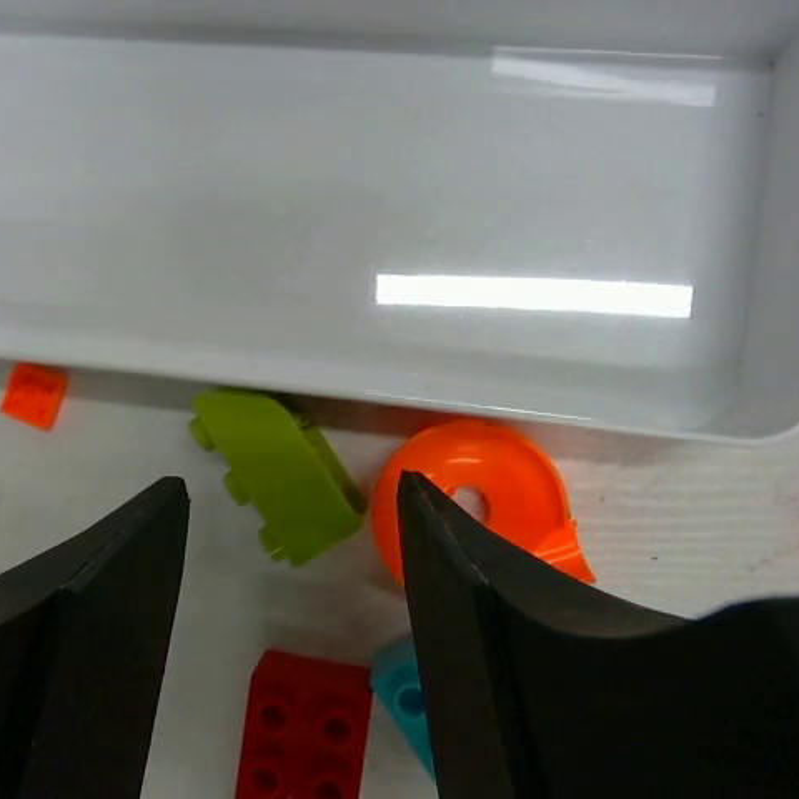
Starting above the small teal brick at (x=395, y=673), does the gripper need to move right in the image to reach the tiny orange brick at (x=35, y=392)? no
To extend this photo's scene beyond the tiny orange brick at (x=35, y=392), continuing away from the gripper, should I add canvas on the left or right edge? left
